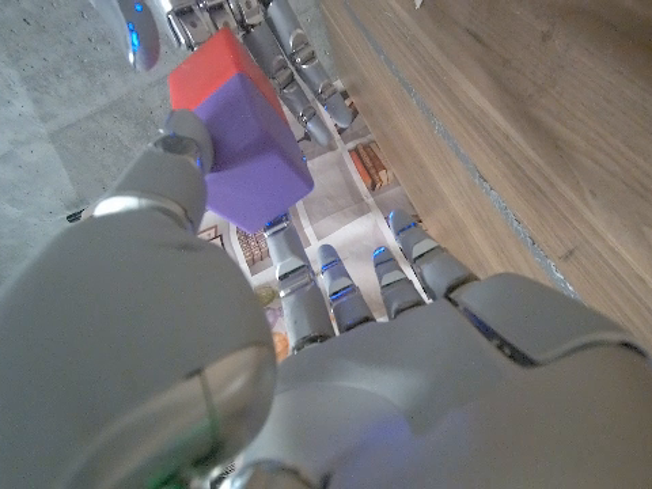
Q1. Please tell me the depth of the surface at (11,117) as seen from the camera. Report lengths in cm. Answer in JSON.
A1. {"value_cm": 75.1}

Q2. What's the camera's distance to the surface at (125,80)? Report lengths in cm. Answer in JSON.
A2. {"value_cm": 75.0}

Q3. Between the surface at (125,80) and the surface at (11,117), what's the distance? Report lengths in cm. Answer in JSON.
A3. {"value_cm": 25.4}

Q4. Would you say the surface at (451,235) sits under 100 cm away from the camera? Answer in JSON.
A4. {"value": true}

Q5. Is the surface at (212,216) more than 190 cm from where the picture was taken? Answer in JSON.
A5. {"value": false}

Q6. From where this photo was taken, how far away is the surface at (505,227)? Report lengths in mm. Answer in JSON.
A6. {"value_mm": 300}

